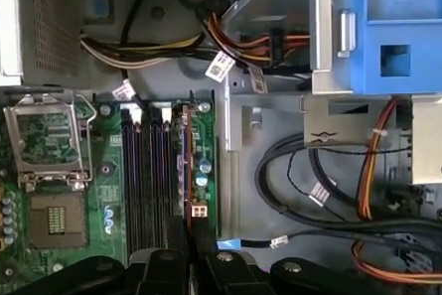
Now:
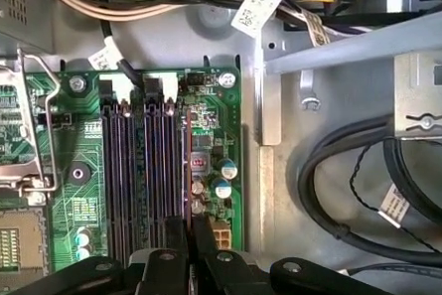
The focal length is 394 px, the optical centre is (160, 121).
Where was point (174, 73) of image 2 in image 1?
[169, 103]
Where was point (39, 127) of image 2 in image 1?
[80, 139]
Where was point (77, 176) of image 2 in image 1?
[105, 171]
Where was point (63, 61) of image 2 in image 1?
[94, 93]
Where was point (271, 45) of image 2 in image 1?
[234, 83]
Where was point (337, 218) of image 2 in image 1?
[281, 200]
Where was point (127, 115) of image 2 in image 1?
[138, 131]
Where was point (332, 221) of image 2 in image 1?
[278, 202]
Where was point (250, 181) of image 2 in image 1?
[221, 174]
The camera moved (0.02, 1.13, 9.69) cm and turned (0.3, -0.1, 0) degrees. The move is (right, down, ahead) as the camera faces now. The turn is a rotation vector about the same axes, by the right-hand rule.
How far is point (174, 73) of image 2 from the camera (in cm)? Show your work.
Same point in image 1: (169, 103)
Lens distortion: small
Corrected for the turn = (169, 103) rotated by (-0.3, 0.1, 0) degrees = (170, 105)
Parallax in y = 105 - 73 = 32 px
Pixels from centre = 105 - 121 = -16 px
Depth = (focal length * move down - pixels from centre * move ahead) / parallax = (394 * 1.13 - (-16) * 9.69) / 32 = (445.22 - (-155.04)) / 32 = 600.26 / 32 = 18.8 cm
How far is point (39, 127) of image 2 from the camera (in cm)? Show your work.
Same point in image 1: (80, 139)
Lens distortion: small
Corrected for the turn = (80, 139) rotated by (-0.3, 0.1, 0) degrees = (81, 141)
Parallax in x = 81 - 39 = 42 px
Pixels from centre = 81 - 160 = -79 px
Depth = (focal length * move right - pixels from centre * move ahead) / parallax = (394 * 0.02 - (-79) * 9.69) / 42 = (7.88 - (-765.51)) / 42 = 773.39 / 42 = 18.4 cm
